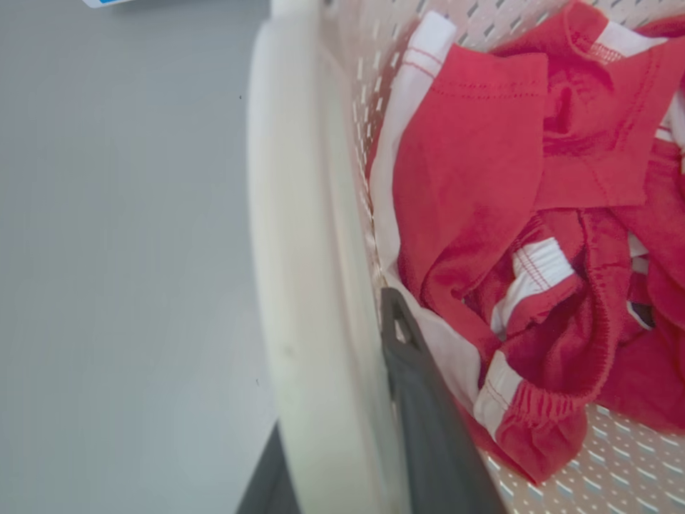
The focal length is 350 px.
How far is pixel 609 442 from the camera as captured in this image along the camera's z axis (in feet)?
0.469

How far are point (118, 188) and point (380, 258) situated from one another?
0.143 meters

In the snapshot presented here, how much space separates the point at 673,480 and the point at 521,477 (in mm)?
62

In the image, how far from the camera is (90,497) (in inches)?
7.50

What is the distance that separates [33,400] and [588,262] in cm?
28.7

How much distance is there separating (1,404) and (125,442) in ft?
0.231

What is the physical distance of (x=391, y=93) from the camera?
127mm

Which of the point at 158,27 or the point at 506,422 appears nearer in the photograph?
the point at 506,422

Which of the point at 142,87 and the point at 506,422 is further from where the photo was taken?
the point at 142,87

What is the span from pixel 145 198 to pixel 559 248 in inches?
7.87

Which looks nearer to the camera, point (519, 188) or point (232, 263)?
point (519, 188)

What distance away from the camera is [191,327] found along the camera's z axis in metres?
0.190

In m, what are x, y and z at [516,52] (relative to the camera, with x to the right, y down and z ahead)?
(0.072, -0.085, 0.140)

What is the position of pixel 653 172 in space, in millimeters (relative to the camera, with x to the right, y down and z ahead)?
(145, -40, 149)

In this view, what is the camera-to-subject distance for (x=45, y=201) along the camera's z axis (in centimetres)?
18.7

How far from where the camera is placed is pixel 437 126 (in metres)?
0.135

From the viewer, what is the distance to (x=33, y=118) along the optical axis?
0.186 m

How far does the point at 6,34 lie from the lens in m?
0.185

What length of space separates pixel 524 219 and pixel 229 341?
0.157m

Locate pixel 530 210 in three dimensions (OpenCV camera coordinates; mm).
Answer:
(77, -19, 138)

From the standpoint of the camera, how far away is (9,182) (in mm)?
187
